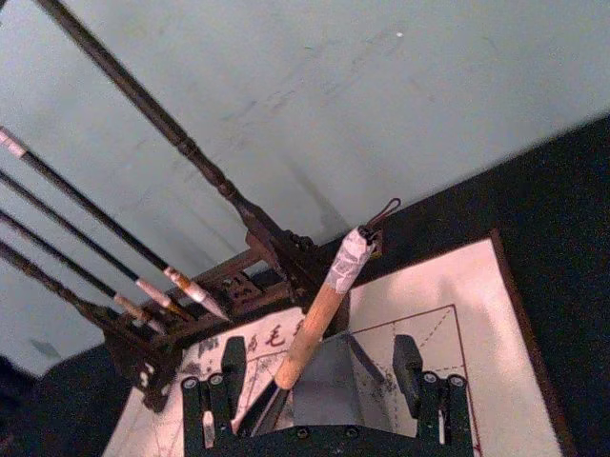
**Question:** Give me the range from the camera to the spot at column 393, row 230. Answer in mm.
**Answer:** Roughly 394 millimetres.

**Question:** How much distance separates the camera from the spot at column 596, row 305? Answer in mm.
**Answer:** Roughly 222 millimetres.

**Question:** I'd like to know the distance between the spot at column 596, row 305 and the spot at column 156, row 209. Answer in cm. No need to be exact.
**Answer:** Roughly 44 centimetres.

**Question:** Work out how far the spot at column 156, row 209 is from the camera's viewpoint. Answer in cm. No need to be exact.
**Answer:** Roughly 47 centimetres.

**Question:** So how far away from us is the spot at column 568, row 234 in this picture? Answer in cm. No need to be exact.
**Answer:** Roughly 26 centimetres.

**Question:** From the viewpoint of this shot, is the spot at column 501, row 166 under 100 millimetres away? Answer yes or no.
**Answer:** No.

